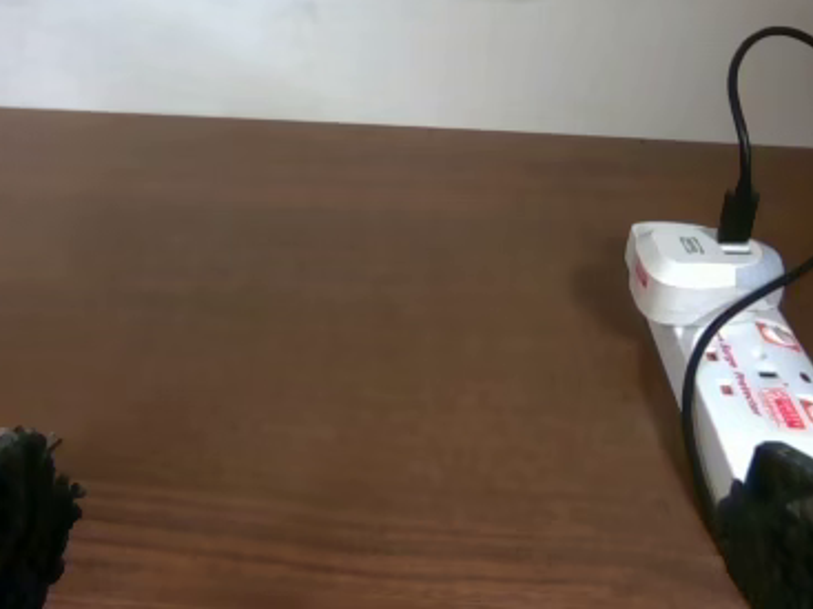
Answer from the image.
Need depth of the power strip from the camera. 31.3 cm
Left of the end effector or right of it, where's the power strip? right
